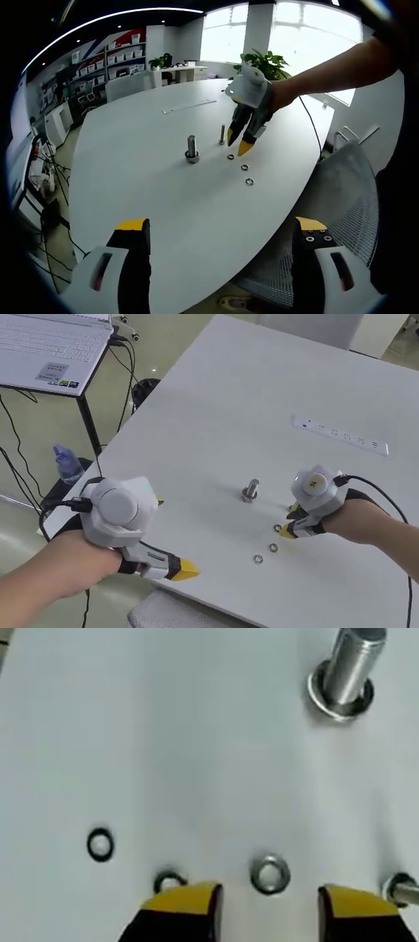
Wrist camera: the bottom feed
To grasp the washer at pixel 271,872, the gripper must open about 0.7 inches.
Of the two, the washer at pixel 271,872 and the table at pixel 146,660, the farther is the table.
